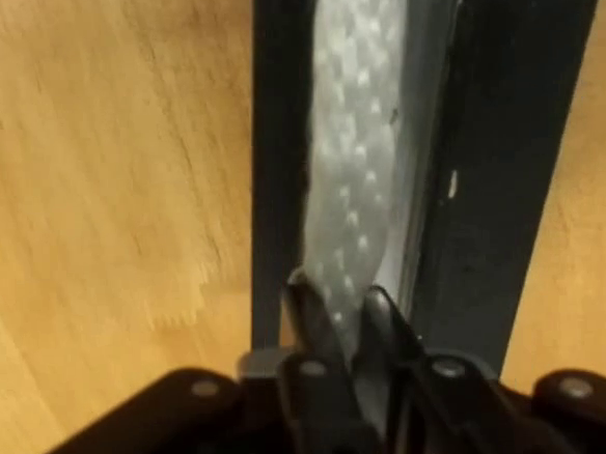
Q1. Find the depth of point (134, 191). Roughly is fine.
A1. About 245 millimetres from the camera.

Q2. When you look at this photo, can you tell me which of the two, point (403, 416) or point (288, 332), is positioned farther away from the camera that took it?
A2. Point (288, 332) lies farther out.

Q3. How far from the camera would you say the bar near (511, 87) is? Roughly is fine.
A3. About 168 millimetres from the camera.

